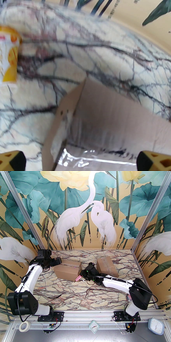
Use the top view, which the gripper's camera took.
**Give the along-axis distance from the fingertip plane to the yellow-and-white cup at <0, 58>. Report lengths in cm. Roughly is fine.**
15

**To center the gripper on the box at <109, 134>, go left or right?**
right

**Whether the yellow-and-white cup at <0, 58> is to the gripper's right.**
nope

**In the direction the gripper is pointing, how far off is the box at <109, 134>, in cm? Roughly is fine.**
3

